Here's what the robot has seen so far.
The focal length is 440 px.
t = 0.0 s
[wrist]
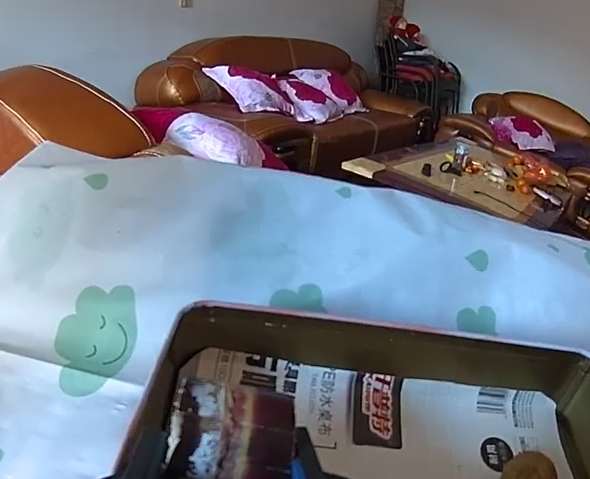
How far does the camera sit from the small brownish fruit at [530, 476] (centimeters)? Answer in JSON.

{"value_cm": 13.9}

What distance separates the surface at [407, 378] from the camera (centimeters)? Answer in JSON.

{"value_cm": 19.5}

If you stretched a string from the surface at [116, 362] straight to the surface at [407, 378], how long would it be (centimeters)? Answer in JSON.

{"value_cm": 14.1}

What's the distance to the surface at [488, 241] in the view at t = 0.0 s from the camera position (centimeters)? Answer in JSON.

{"value_cm": 22.9}

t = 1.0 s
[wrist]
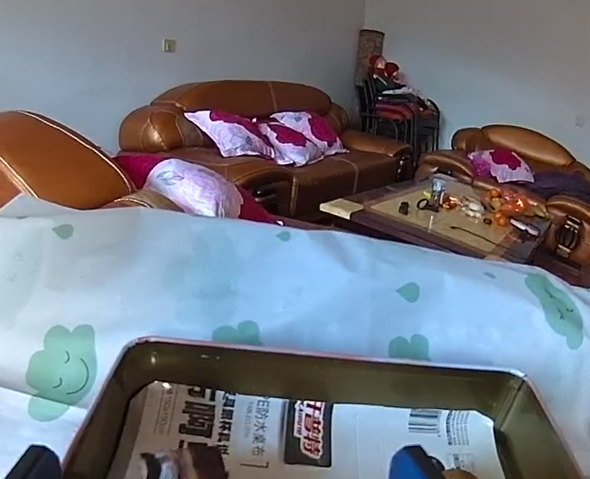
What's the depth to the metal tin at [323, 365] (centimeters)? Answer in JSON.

{"value_cm": 19.8}

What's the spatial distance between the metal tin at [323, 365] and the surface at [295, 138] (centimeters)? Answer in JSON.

{"value_cm": 261.7}

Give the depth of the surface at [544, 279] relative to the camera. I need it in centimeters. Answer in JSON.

{"value_cm": 28.3}

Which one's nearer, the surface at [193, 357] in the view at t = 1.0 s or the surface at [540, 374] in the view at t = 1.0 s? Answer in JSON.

{"value": "surface at [193, 357] in the view at t = 1.0 s"}

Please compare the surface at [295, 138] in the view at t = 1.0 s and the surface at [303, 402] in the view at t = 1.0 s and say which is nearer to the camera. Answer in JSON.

{"value": "surface at [303, 402] in the view at t = 1.0 s"}

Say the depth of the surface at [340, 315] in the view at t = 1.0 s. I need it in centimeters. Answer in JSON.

{"value_cm": 23.5}

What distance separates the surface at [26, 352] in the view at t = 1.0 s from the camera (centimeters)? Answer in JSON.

{"value_cm": 21.4}

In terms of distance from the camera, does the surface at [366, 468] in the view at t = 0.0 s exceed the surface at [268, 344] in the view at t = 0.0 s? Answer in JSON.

{"value": false}

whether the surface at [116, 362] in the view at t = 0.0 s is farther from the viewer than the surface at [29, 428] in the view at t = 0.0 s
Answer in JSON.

{"value": true}

